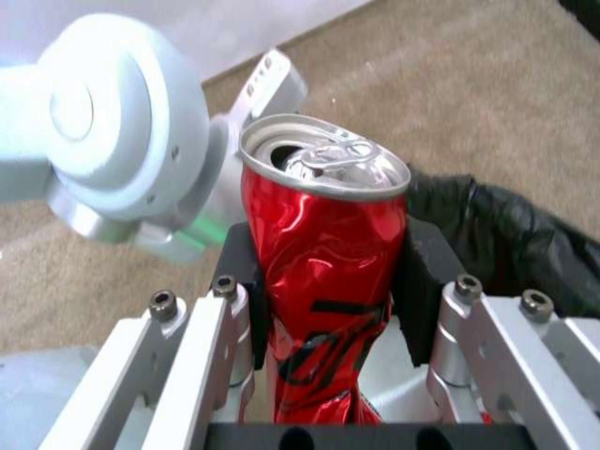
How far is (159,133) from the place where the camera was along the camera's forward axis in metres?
0.170

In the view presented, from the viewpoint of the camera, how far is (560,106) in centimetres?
61.4

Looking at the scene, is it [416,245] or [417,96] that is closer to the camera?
[416,245]

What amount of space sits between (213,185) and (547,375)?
18.9 centimetres

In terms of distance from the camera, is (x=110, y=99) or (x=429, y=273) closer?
(x=429, y=273)

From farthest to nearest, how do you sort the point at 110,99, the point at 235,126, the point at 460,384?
the point at 235,126 → the point at 110,99 → the point at 460,384

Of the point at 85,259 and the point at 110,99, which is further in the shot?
the point at 85,259

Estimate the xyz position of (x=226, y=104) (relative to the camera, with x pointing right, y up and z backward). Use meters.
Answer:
(-0.192, 0.237, -0.786)

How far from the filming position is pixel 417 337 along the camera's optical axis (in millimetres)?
96

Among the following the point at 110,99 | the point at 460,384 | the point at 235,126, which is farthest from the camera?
the point at 235,126

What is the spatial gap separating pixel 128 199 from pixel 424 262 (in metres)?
0.162

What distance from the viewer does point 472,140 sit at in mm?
622

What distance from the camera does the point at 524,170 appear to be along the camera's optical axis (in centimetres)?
57.9

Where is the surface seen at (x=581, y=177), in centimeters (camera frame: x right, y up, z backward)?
(50.8, 6.7, -55.4)

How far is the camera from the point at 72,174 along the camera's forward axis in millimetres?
164

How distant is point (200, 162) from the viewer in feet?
0.651

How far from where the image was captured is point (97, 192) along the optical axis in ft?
0.571

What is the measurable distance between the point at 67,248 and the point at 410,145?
2.572ft

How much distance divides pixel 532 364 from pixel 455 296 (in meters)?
0.024

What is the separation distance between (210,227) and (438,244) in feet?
0.538

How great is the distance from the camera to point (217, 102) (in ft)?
2.601

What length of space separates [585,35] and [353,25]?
0.502 metres

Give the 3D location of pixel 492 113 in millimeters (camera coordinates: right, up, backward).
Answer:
(401, 178, -637)
